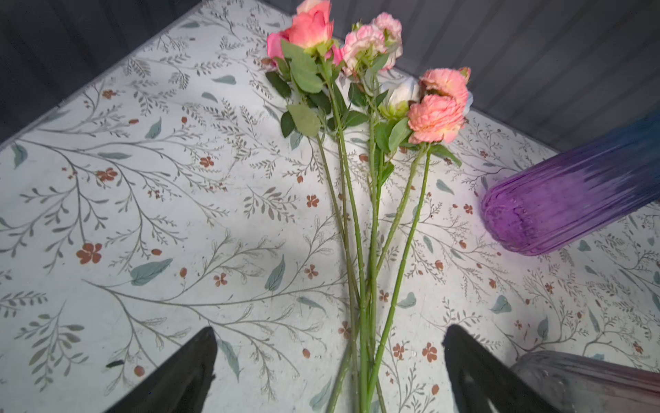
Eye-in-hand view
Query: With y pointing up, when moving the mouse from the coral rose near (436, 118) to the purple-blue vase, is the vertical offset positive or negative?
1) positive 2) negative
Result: 2) negative
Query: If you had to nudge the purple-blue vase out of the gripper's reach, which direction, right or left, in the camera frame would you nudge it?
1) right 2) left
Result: 1) right
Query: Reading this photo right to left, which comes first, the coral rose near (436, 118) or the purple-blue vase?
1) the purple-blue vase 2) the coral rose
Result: 1) the purple-blue vase
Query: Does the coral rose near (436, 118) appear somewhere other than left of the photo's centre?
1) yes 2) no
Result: 1) yes
